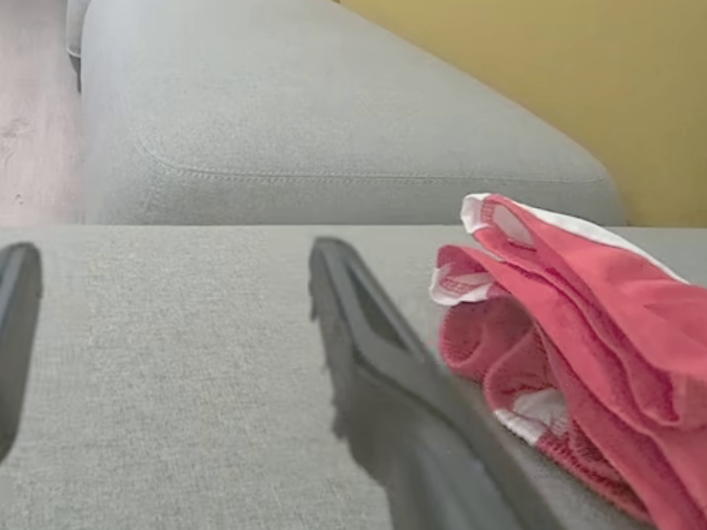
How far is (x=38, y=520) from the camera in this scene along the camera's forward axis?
234 mm

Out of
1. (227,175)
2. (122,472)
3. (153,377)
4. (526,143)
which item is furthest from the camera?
(526,143)

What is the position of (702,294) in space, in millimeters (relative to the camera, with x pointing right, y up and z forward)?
(147, -11, 347)

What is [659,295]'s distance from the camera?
1.106ft

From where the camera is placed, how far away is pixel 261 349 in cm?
34.5

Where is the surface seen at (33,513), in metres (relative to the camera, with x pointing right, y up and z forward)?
(-0.112, -0.090, 0.235)

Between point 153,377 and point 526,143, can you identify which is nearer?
point 153,377

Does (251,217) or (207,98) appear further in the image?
(207,98)

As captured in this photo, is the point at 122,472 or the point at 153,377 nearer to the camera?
the point at 122,472

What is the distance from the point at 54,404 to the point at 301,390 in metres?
0.110

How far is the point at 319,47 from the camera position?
1006 millimetres

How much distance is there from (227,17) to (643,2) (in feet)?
1.912

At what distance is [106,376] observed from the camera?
0.303 m

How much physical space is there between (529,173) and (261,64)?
34.2 cm

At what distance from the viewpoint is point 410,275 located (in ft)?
1.481

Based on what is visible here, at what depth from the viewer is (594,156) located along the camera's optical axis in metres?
0.887

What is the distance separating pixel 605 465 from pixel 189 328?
0.186m

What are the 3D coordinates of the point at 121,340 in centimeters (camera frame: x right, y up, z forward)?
(-11.2, -3.8, 32.8)

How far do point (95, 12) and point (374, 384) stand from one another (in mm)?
1411

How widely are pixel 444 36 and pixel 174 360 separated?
1066 mm

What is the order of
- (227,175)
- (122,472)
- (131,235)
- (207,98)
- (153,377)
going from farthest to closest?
(207,98) → (227,175) → (131,235) → (153,377) → (122,472)

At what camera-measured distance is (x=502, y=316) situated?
0.336 metres

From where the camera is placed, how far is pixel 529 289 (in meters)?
0.308
